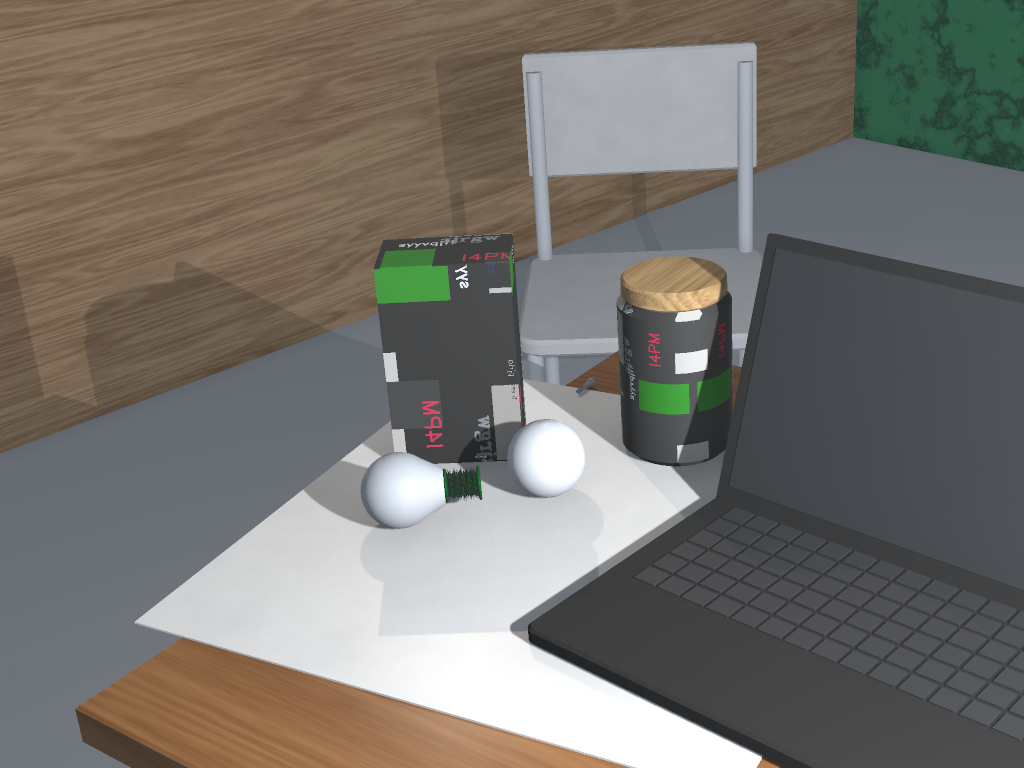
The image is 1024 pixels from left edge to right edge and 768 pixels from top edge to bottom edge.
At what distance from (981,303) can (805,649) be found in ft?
0.783

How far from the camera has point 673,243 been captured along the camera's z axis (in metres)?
4.219

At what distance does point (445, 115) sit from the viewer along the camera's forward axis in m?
3.858

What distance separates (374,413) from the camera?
335.8 cm

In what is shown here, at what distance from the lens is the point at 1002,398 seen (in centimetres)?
91.2

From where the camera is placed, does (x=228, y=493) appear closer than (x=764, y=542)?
No

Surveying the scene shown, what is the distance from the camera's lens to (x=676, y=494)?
1.082 m

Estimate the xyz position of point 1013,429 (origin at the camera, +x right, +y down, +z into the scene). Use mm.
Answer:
(304, 28, 908)

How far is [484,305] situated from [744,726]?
393 millimetres

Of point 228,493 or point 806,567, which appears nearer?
point 806,567

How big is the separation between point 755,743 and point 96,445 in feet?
8.873

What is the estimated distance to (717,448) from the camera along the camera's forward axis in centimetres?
111.8

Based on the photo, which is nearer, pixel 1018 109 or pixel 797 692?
pixel 797 692

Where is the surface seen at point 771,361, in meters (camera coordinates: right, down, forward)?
(0.177, -0.015, 1.020)

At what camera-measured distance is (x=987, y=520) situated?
0.921 meters

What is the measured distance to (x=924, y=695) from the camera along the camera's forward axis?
0.835 m

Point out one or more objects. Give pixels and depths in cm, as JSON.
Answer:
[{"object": "ball", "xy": [546, 458], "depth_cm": 105.7}, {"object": "bulb", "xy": [412, 489], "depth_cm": 103.6}]

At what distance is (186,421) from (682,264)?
2440 mm
